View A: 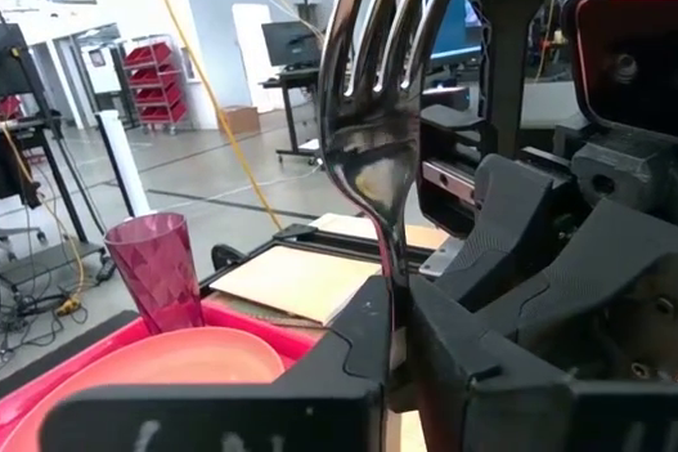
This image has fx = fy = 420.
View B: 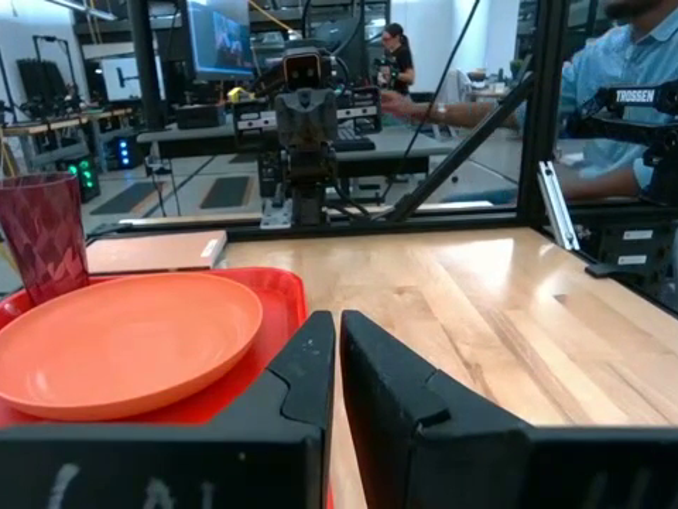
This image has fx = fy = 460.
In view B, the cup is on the left.
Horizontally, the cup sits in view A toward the left.
